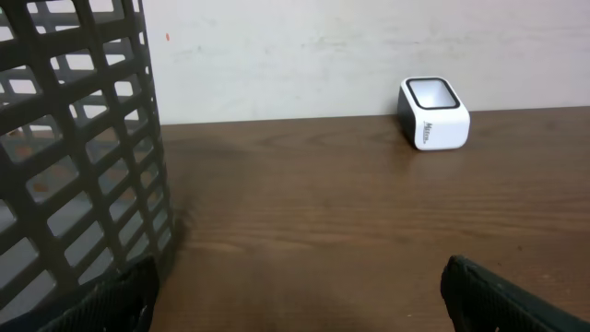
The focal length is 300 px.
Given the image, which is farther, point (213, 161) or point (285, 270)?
point (213, 161)

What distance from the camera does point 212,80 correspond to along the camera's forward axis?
57.1 centimetres

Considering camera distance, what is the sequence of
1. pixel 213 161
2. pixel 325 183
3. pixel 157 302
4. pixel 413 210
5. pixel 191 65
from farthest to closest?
pixel 191 65 → pixel 213 161 → pixel 325 183 → pixel 413 210 → pixel 157 302

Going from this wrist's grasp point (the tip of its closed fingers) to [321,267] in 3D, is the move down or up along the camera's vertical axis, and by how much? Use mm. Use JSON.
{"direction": "down", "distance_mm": 65}

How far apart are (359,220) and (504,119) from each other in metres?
0.45

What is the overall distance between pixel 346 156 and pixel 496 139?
279mm

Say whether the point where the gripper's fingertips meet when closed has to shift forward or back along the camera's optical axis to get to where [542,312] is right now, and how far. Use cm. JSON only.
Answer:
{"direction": "back", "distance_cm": 3.5}

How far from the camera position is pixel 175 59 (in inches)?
21.55

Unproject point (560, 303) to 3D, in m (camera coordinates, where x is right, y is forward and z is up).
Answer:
(0.229, 0.257, -0.119)

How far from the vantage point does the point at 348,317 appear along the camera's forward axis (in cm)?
24.7

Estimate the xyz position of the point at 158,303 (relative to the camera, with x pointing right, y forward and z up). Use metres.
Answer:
(-0.121, 0.259, -0.120)

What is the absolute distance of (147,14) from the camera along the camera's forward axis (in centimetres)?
50.6

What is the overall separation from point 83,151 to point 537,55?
2.434 feet

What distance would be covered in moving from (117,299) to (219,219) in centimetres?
27.6

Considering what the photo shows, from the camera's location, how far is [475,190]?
396mm

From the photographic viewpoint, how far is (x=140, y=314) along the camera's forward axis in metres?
0.09

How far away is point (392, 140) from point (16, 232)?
1.602 feet

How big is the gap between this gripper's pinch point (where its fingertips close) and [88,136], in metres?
0.16

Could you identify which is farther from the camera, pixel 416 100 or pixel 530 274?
pixel 416 100

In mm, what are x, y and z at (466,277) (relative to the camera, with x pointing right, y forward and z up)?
(47, 81, -30)

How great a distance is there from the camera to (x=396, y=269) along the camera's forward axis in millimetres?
289

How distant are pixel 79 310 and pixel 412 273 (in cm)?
27.9

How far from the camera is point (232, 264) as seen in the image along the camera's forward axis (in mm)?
295

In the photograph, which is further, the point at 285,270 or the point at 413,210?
the point at 413,210

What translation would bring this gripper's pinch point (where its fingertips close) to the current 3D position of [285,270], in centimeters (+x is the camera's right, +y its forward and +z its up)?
(-1.0, 19.3, -6.6)

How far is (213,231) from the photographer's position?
0.33 meters

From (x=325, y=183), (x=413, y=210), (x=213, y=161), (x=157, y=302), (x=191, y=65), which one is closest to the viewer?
(x=157, y=302)
